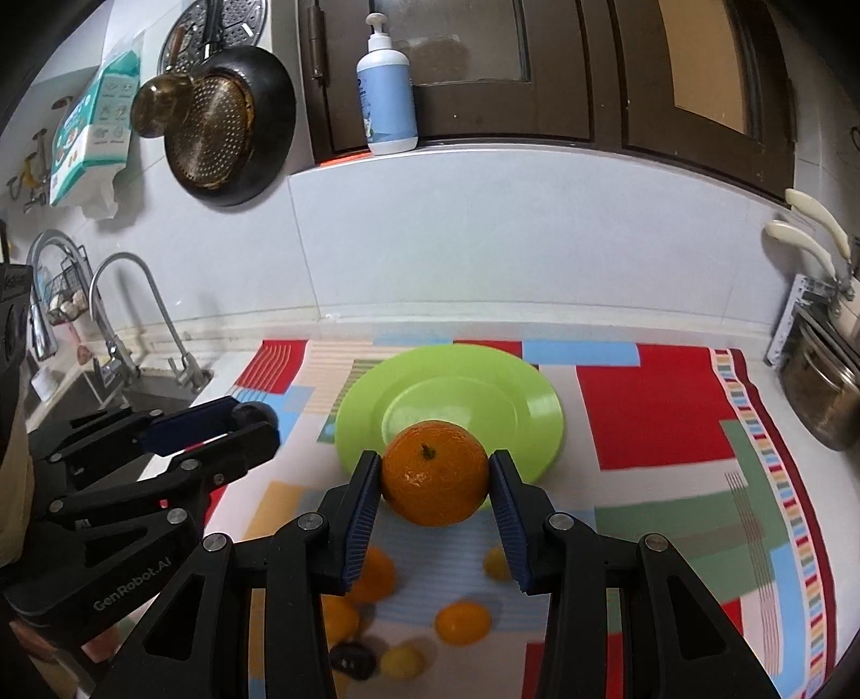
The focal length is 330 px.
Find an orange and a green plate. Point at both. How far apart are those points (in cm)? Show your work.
Orange: pixel (434, 464), depth ≈ 10.6 cm
Green plate: pixel (488, 391), depth ≈ 35.1 cm
Offset in the image plane ≈ 5.8 cm
Depth offset = 35.1 − 10.6 = 24.5 cm
Distance = √(offset in the image plane² + depth offset²) = √(5.8² + 24.5²) = 25.2 cm
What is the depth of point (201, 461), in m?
0.095
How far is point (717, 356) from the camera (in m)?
0.340
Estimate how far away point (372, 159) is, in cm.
30.8
